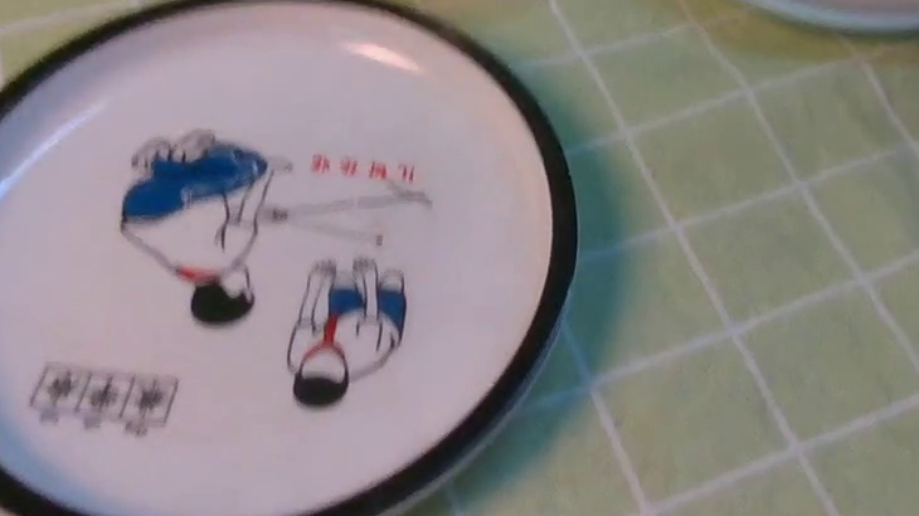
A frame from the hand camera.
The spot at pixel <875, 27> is 1.7 centimeters above the table.
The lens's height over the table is 30.6 centimeters.
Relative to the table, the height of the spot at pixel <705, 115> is 0.0 centimeters.
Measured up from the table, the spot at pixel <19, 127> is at 1.7 centimeters.
